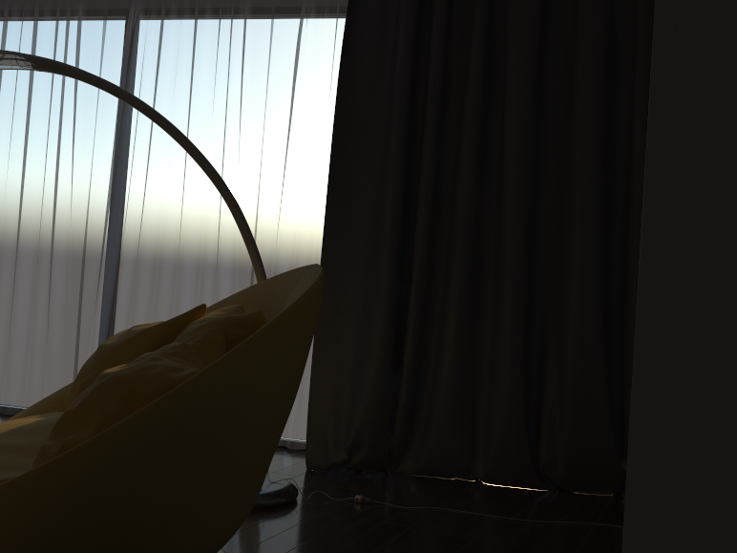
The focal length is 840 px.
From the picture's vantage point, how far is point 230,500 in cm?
228

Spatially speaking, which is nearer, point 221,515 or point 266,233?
point 221,515

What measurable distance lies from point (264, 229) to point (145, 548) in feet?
9.30

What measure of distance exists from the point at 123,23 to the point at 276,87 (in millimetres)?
1097

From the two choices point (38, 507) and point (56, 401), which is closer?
point (38, 507)

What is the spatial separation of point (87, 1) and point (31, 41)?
1.52 ft

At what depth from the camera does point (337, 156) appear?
4.27 metres

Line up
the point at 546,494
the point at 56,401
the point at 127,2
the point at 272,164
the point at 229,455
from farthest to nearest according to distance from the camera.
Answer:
the point at 127,2
the point at 272,164
the point at 546,494
the point at 56,401
the point at 229,455

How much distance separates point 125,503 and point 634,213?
8.66ft

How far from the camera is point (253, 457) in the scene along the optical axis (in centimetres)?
230

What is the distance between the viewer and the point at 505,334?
3984 millimetres

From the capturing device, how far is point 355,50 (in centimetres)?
429

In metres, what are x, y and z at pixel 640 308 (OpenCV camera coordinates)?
(0.22, 0.03, 0.66)

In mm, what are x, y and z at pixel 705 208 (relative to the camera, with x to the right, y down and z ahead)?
(266, -53, 643)

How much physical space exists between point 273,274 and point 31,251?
1629 millimetres

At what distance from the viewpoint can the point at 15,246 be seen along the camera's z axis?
211 inches

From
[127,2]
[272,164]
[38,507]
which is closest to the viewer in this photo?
[38,507]

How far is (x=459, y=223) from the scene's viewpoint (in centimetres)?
407

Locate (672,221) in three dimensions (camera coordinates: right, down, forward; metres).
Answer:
(0.24, -0.04, 0.65)

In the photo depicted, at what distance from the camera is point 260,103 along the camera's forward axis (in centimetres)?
482

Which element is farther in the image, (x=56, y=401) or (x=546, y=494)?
(x=546, y=494)

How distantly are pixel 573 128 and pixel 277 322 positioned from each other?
2.21 meters

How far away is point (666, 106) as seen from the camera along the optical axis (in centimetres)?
66
